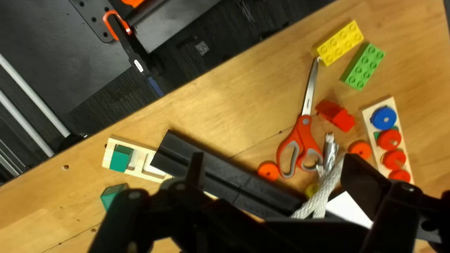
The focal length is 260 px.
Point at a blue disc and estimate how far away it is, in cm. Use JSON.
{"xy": [384, 117], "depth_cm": 41.5}
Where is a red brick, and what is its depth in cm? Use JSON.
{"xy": [337, 115], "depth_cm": 36.2}
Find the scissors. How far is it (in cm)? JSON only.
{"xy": [304, 133], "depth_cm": 42.7}
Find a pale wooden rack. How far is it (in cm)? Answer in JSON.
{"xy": [367, 112], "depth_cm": 42.2}
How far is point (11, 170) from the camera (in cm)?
108.0
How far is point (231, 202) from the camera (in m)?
0.439
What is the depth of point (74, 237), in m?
0.481
